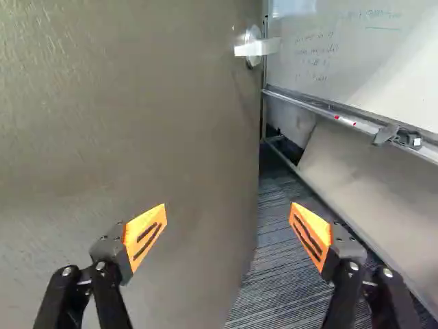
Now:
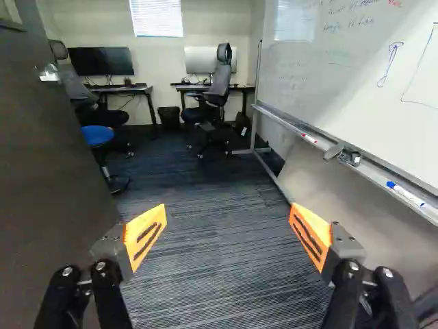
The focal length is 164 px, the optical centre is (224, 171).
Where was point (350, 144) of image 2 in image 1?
[404, 124]
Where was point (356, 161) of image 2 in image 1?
[416, 143]
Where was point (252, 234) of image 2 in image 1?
[281, 233]
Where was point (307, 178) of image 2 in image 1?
[336, 166]
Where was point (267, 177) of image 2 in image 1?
[285, 168]
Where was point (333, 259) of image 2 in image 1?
on the gripper
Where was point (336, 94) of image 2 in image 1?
[378, 65]
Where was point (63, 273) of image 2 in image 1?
on the gripper
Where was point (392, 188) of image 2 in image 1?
out of view
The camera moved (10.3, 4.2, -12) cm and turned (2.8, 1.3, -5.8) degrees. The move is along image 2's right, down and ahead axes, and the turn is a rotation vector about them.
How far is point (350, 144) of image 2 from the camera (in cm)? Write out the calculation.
In image 1: (404, 124)
Lens distortion: too large to triangulate
Depth by eye ≈ 74.8 cm
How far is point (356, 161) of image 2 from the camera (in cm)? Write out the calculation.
In image 1: (416, 143)
Lens distortion: too large to triangulate
Depth by eye ≈ 69.3 cm
